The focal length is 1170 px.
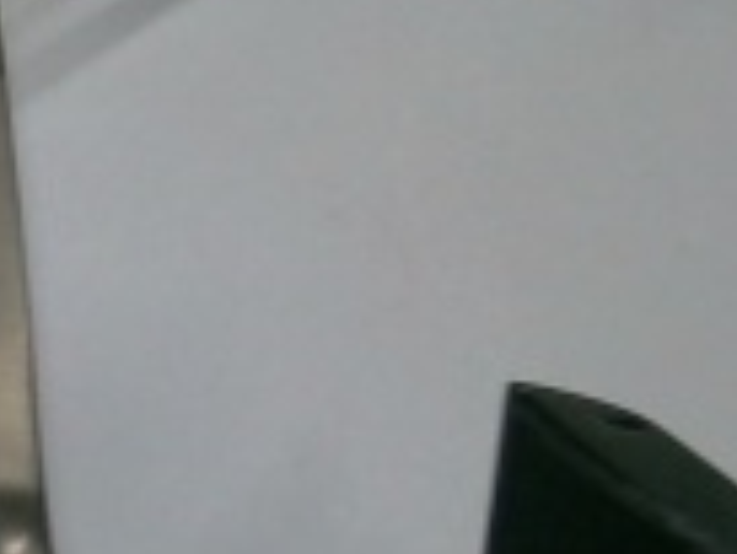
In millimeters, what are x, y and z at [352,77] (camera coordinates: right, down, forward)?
(-5, -42, 260)

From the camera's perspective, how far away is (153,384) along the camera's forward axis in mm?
184

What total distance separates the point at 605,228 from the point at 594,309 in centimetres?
2.4

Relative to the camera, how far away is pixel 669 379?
22.0cm

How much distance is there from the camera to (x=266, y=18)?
10.49 inches

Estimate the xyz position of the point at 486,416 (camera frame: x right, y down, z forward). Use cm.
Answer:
(1.8, 2.3, 20.0)

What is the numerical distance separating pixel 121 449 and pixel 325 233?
0.216 ft

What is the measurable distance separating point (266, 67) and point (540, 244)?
0.068 metres

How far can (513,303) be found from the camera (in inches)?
8.75

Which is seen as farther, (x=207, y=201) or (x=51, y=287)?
(x=207, y=201)

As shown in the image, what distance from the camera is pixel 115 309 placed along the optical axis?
192 mm

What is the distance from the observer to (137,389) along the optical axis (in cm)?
18.1

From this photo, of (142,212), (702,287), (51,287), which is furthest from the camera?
(702,287)

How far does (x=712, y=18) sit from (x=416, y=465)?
0.570 ft

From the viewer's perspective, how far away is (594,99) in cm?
27.8

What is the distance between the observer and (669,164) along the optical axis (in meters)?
0.267

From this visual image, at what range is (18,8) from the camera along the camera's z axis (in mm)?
244

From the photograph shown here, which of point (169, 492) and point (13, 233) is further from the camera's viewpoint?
point (13, 233)

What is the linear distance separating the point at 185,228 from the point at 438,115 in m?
0.070

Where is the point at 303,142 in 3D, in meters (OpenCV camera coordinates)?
(-0.014, -0.026, 0.239)

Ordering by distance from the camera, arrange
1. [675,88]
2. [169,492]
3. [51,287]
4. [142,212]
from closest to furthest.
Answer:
1. [169,492]
2. [51,287]
3. [142,212]
4. [675,88]

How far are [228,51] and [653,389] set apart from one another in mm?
110

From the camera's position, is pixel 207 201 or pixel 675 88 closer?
pixel 207 201
